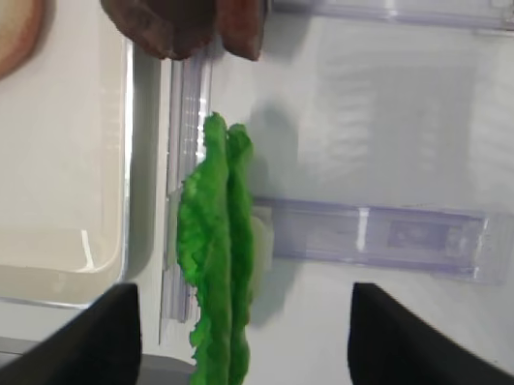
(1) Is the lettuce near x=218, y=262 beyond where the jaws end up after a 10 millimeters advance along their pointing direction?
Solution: yes
